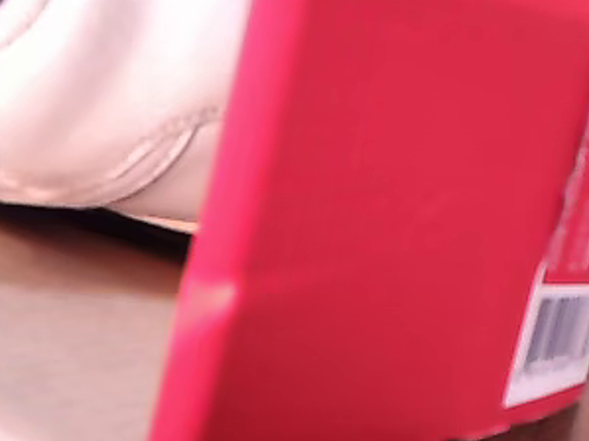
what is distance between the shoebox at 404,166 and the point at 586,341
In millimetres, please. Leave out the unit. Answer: 87
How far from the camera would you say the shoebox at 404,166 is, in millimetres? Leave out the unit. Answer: 92
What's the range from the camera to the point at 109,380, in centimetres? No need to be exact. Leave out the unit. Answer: 11
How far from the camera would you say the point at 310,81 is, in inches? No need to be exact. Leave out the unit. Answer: 3
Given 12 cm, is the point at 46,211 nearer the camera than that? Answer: No.
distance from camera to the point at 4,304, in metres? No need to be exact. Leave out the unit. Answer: 0.13
